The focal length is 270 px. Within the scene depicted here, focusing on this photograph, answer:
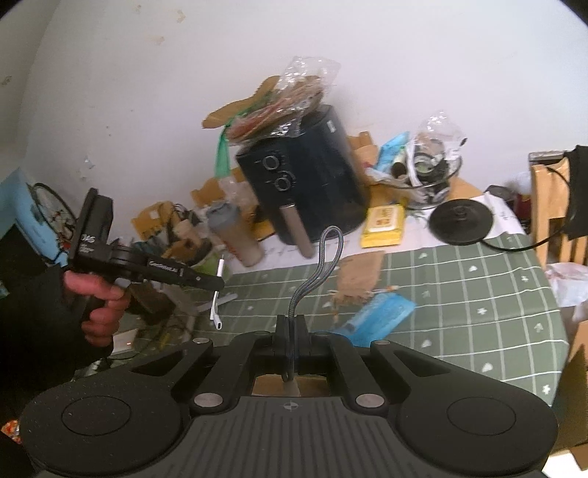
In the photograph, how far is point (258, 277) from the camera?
70.8cm

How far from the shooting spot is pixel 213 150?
104.8 centimetres

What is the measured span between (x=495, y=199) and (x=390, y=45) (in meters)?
0.51

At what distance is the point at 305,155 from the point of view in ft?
1.78

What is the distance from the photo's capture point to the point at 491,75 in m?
0.50

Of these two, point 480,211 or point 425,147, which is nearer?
point 480,211

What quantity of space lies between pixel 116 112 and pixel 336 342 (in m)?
1.49

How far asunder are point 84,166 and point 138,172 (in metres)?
0.58

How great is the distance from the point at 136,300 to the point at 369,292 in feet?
2.10

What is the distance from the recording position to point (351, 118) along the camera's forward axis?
2.560 feet

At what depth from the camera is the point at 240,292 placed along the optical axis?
0.69 metres

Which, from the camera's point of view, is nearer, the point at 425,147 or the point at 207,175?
the point at 425,147

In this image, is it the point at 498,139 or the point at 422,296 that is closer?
the point at 422,296

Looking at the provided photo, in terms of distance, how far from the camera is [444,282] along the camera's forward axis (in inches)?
17.20

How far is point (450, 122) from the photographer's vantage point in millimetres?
541

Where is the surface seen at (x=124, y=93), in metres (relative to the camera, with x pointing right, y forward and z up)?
(-0.769, 0.949, 0.756)

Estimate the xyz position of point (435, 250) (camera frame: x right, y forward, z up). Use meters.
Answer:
(0.293, 0.502, 0.011)

